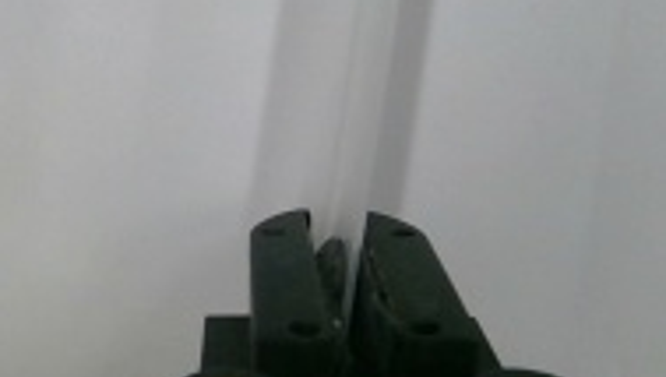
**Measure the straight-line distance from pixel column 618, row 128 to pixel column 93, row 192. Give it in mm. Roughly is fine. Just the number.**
128

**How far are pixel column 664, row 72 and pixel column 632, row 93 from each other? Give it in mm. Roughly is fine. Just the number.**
10

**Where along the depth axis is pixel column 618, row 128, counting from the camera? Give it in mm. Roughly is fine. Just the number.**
196

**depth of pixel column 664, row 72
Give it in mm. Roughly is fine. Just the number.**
199

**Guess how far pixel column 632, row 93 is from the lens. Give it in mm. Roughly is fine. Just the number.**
197

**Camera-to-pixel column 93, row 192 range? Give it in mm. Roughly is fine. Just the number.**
178

